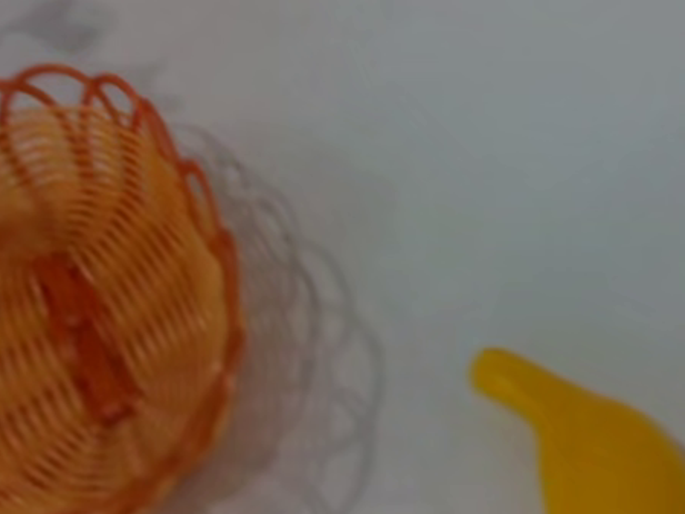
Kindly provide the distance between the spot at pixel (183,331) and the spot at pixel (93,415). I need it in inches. About 1.5 inches
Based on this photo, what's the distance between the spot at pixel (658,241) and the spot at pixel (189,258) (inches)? About 5.7 inches
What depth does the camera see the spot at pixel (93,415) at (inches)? About 11.5 inches
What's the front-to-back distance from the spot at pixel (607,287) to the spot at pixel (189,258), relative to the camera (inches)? About 1.8 inches
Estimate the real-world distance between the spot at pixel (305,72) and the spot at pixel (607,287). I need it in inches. About 5.9 inches
